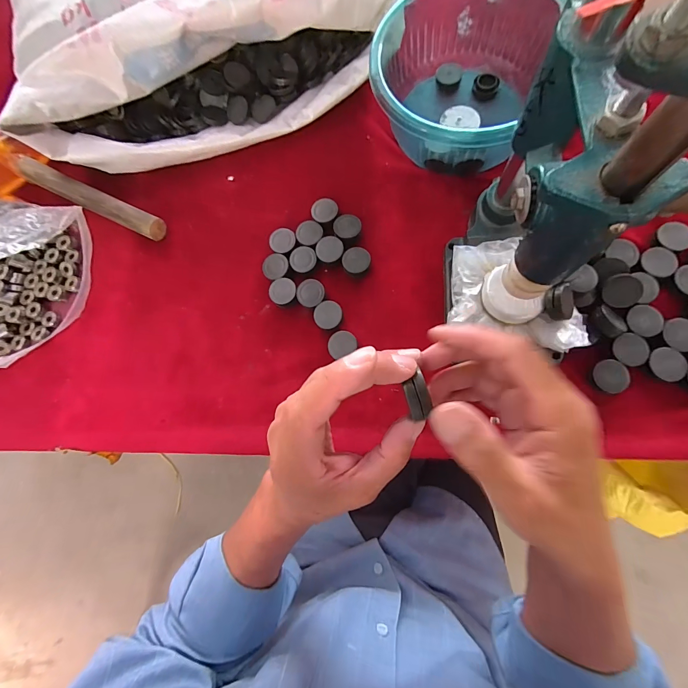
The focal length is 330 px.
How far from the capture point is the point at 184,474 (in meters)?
1.047

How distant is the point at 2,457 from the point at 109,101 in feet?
4.228

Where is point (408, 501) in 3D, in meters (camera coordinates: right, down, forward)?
(0.093, 0.226, 0.480)

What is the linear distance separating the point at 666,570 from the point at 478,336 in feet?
3.623

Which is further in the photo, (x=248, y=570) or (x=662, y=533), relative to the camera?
(x=662, y=533)

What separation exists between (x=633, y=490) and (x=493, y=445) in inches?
19.00

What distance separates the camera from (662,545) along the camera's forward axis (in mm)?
830

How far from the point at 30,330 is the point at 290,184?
0.392m

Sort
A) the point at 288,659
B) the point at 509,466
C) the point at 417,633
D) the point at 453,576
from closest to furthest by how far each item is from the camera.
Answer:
the point at 509,466 < the point at 288,659 < the point at 417,633 < the point at 453,576

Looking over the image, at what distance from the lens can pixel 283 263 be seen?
40.6 centimetres

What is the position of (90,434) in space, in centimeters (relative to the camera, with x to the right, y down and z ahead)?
(-31.3, 11.2, 41.4)

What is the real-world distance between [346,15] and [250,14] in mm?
106

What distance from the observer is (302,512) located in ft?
0.715

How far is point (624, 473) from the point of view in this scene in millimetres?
484

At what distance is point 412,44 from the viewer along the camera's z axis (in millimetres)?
401

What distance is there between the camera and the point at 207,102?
17.38 inches

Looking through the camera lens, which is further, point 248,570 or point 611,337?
point 611,337

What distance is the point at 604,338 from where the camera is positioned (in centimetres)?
33.8

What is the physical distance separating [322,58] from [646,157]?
0.445 meters

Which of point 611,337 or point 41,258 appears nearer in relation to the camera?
point 611,337

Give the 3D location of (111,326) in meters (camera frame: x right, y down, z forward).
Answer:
(-0.302, -0.022, 0.435)

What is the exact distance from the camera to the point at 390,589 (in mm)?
376

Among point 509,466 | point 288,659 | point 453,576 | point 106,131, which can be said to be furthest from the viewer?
point 106,131
